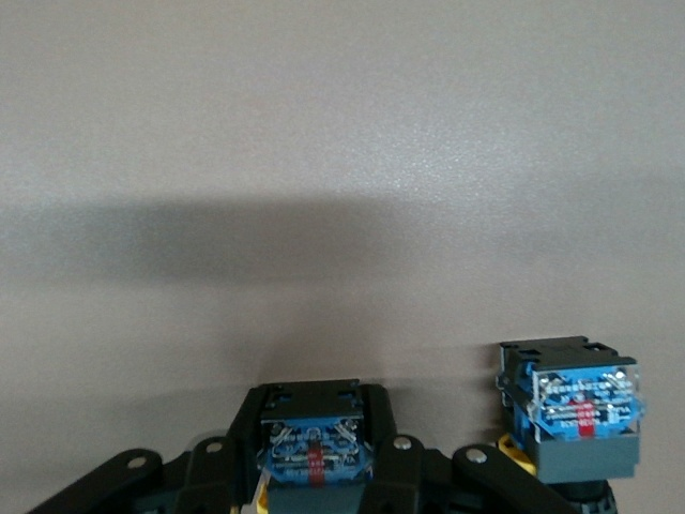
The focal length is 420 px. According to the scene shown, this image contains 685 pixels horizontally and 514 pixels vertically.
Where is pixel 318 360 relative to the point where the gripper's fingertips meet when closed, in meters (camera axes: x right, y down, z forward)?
(0.001, -0.023, -0.013)

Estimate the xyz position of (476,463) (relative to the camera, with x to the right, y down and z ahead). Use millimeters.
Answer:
(34, 52, 105)

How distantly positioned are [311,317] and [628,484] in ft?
0.456

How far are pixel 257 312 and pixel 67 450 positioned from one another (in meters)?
0.091

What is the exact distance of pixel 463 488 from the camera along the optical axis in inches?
4.04

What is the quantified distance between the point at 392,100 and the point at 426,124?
0.047 ft

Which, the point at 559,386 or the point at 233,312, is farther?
the point at 233,312

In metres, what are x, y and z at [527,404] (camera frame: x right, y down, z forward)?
(0.057, 0.045, 0.128)

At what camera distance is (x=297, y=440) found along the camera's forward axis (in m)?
0.131

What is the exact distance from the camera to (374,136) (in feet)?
0.462

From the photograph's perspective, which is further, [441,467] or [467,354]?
[467,354]

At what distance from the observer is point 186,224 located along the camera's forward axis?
144 mm

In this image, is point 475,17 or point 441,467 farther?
point 475,17

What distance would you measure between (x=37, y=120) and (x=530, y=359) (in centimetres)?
18.3

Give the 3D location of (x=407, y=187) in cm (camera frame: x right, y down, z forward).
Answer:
(2.1, -2.4, 14.3)

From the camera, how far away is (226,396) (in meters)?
0.153

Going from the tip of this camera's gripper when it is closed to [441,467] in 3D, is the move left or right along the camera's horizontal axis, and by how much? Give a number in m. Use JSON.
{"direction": "right", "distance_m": 0.037}

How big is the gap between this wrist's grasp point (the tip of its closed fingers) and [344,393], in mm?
25

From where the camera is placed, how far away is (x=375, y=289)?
0.148 m

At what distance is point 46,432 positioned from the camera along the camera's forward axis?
154 mm

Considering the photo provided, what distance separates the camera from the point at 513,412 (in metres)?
0.143

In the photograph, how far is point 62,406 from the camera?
15.3 centimetres

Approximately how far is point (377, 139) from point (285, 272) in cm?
5.6

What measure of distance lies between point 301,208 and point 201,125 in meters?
0.044
